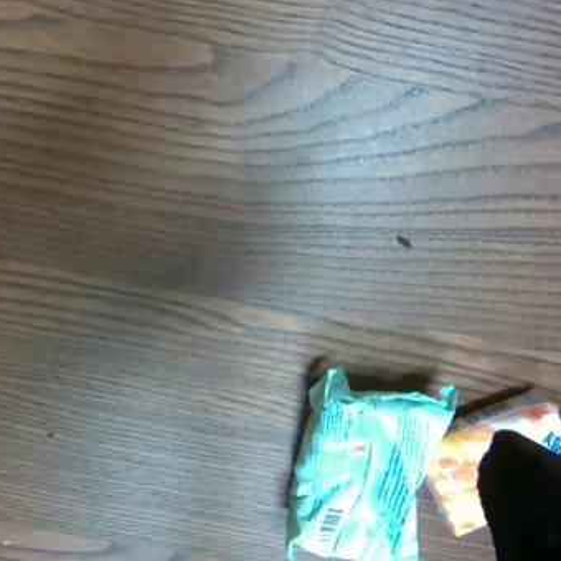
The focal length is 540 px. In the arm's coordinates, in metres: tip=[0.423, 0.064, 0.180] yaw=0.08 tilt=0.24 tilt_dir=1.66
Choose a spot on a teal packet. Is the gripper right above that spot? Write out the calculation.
Teal packet: pixel (373, 429)
Spot straight below the gripper: (219, 255)
Error right in the picture ≈ 0.079 m
Error up in the picture ≈ -0.083 m
Picture right, in the arm's axes = (cos(yaw), sin(yaw)) = (cos(0.08), sin(0.08)) = (0.997, 0.080)
Picture up, in the arm's axes = (-sin(yaw), cos(yaw)) = (-0.080, 0.997)
Move = error right × picture right + error up × picture up = 0.079 × (0.997, 0.080) + (-0.083) × (-0.080, 0.997) = (0.085, -0.076) m
Target = tip + move = (0.423, 0.064) + (0.085, -0.076) = (0.508, -0.012) m
Length of the move = √(0.085² + (-0.076)²) = 0.114 m
Lined up (within 0.02 m)? 0.114 ≥ 0.02, so no
